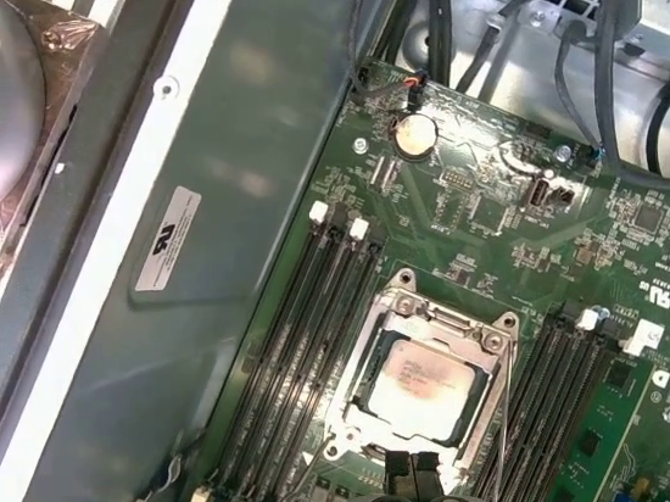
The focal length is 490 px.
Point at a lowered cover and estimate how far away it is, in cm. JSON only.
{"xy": [447, 323], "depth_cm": 23.4}
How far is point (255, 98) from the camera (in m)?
0.149
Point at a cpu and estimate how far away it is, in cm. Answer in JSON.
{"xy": [417, 383], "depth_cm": 23.2}
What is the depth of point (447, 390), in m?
0.232
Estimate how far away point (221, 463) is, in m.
0.239
